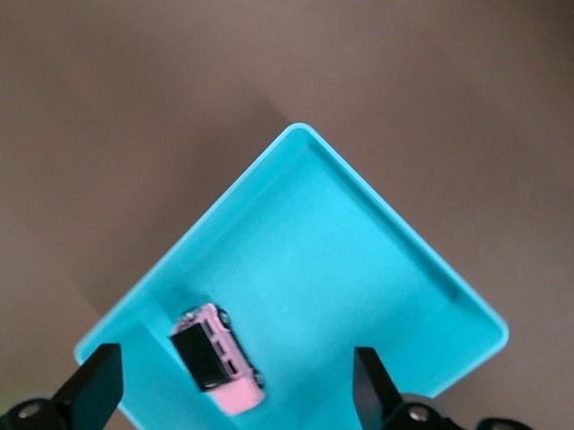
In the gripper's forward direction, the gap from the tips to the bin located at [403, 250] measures 23.3 cm.
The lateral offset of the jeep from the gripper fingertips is 3.8 cm to the left.
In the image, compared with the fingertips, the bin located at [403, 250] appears higher.
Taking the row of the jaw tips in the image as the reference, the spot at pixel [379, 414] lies below it.
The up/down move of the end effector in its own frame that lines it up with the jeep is 12.3 cm down.
